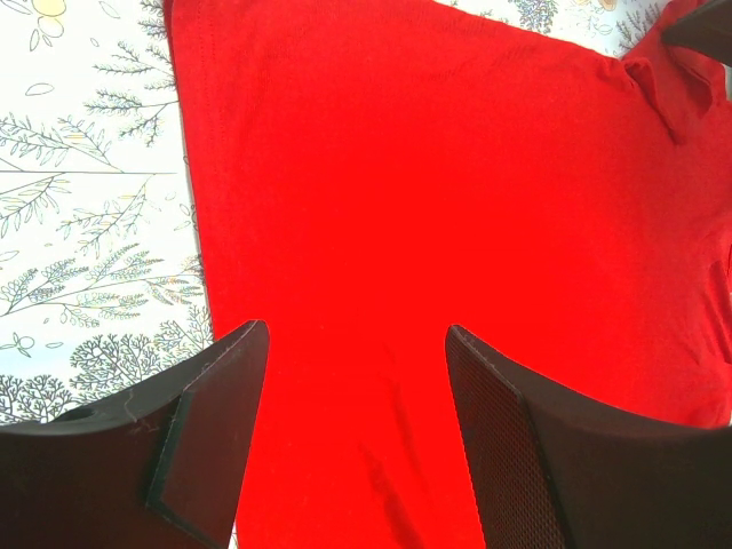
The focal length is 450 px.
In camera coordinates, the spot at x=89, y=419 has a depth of 71 millimetres.
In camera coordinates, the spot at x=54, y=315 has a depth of 206 millimetres.
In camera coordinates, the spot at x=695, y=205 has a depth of 471 millimetres.
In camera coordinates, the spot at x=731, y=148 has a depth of 497 millimetres.
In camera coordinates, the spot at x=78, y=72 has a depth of 206 millimetres.
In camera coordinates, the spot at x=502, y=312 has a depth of 342 millimetres.
